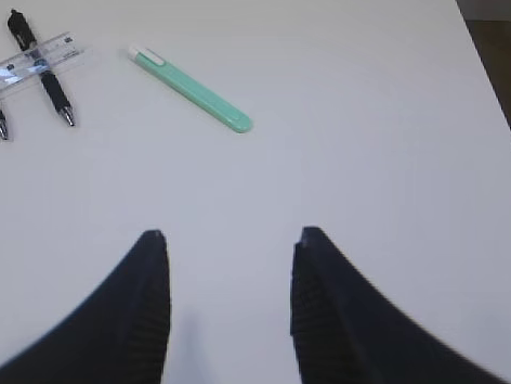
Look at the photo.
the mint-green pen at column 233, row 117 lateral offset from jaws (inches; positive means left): -0.4
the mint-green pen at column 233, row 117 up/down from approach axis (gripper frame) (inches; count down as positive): 3.5
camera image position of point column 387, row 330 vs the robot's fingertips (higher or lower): lower
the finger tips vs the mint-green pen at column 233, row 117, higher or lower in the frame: lower
